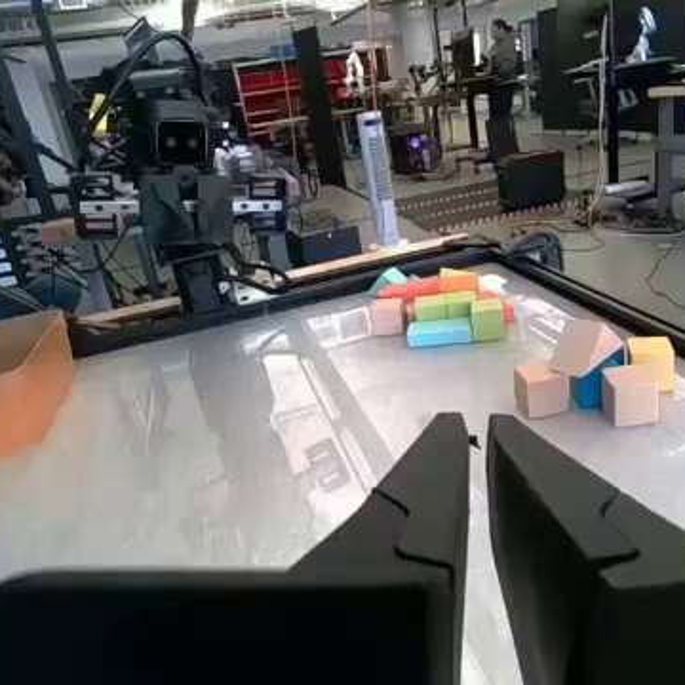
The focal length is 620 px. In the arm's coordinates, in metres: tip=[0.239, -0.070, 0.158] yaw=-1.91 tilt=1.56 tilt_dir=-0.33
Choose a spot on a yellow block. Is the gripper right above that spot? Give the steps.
Yellow block: pixel (649, 351)
Where the gripper would land: below the picture
Offset right in the picture ≈ 0.149 m
Offset up in the picture ≈ 0.315 m
Picture right, in the arm's axes = (cos(yaw), sin(yaw)) = (cos(-1.91), sin(-1.91)) = (-0.333, -0.943)
Picture up, in the arm's axes = (-sin(yaw), cos(yaw)) = (0.943, -0.333)
Move = offset right * picture right + offset up * picture up = 0.149 * (-0.333, -0.943) + 0.315 * (0.943, -0.333) = (0.247, -0.245) m
Goal = tip + move = (0.239, -0.070) + (0.247, -0.245) = (0.486, -0.315) m
Distance to move = sqrt(0.247^2 + (-0.245)^2) = 0.348 m
Lined up (within 0.02 m)? 0.348 >= 0.02, so no
